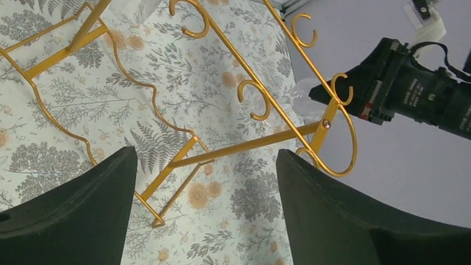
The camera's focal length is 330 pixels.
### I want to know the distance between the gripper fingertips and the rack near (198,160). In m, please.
0.324

